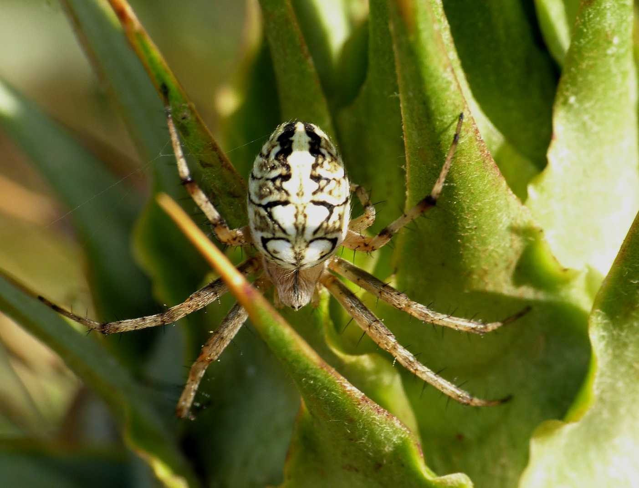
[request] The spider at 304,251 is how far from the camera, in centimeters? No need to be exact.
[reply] ~7 centimetres
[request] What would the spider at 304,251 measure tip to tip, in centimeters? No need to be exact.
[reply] ~3 centimetres
